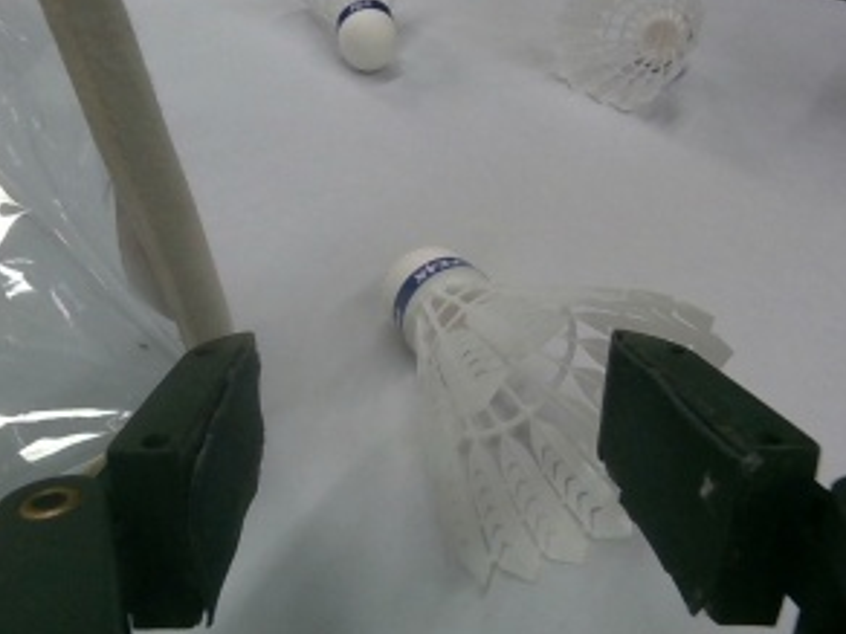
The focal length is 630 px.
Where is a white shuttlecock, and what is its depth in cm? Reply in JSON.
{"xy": [630, 30], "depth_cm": 35.0}
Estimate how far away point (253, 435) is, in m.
0.095
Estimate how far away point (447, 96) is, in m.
0.276
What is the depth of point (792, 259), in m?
0.223
